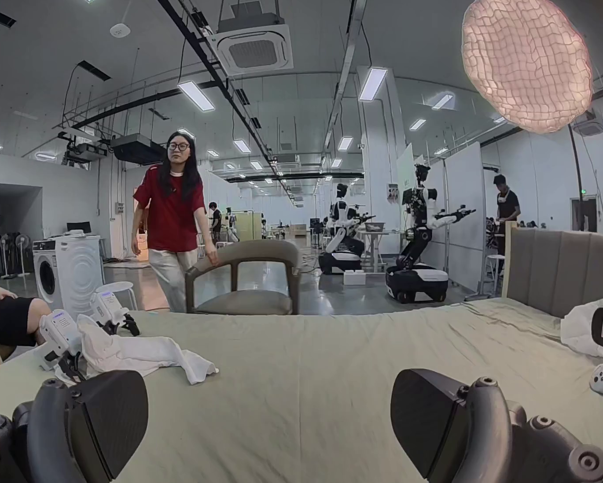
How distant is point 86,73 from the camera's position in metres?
3.56

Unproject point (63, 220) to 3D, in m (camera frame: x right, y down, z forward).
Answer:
(-6.069, -0.659, 4.411)

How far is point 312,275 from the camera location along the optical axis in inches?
167.14

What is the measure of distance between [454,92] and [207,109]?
6.67 metres

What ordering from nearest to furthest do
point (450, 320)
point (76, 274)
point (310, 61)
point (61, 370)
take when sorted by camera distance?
point (61, 370), point (450, 320), point (76, 274), point (310, 61)

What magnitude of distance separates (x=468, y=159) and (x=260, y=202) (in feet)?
18.86

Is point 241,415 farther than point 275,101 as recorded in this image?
No

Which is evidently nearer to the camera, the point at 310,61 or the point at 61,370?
the point at 61,370

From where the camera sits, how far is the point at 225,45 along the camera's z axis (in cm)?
247.8

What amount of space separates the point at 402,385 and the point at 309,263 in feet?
16.42

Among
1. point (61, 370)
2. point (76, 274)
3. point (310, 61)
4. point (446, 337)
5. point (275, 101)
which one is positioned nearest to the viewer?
point (61, 370)

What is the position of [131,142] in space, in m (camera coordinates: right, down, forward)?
(-4.189, -2.600, 4.984)

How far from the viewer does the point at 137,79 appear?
431.0 centimetres

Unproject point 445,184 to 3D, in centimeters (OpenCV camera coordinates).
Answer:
(209.4, -82.4, 321.6)

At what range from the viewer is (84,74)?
3.57 meters

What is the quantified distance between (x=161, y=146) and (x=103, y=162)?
189.2cm

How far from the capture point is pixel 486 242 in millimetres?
2343

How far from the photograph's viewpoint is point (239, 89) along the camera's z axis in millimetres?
5963

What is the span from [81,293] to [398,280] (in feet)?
10.64

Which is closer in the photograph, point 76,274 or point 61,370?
point 61,370

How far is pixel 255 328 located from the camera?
85.7 cm

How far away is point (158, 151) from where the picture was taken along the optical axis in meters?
5.95

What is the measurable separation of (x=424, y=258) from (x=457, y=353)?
385.6 cm
